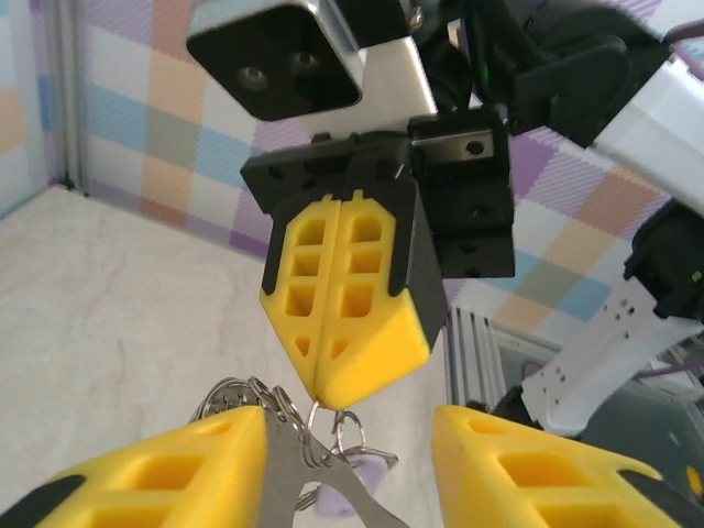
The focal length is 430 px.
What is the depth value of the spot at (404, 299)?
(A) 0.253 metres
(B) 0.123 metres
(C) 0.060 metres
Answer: (B)
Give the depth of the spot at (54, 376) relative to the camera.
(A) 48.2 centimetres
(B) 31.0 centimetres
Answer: (A)
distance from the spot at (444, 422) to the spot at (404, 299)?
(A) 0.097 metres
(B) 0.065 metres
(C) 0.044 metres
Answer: (C)
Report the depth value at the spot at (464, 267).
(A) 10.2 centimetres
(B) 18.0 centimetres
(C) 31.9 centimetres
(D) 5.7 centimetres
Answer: (B)
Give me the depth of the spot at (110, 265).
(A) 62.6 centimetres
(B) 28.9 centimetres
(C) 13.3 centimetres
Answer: (A)
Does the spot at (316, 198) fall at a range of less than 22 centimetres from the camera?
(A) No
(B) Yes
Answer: (B)
